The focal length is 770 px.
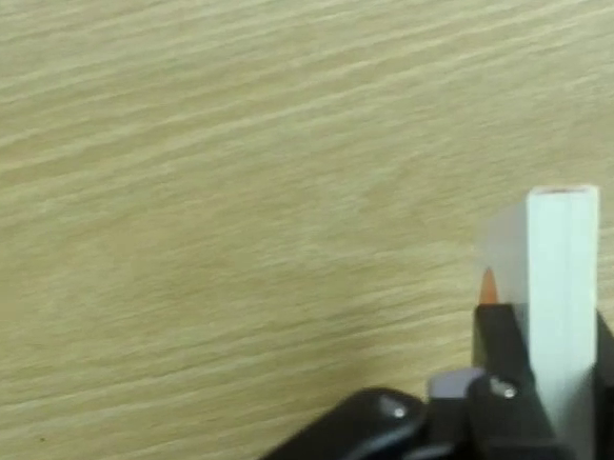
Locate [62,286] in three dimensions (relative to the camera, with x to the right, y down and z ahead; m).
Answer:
(-0.082, 0.020, 0.276)

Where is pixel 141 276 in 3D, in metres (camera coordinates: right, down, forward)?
(-0.056, 0.016, 0.274)

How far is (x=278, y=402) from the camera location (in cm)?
27.1

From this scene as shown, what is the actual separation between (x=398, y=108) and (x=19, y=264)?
0.140 m

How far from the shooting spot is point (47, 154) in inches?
10.89

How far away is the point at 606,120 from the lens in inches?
10.59

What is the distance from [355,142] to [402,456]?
173mm

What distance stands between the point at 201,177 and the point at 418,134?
0.252ft

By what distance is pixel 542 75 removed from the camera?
0.887 feet

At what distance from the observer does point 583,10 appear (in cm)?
27.0

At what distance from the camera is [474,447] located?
0.111 m

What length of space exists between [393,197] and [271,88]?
57 mm

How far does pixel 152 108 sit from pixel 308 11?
0.063m

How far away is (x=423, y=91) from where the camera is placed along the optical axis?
27.2 cm

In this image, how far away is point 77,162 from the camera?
276 mm

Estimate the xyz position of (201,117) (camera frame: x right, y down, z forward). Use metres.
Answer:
(-0.035, -0.039, 0.275)

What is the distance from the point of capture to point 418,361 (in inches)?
10.61

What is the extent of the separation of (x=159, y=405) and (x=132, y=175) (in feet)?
0.262
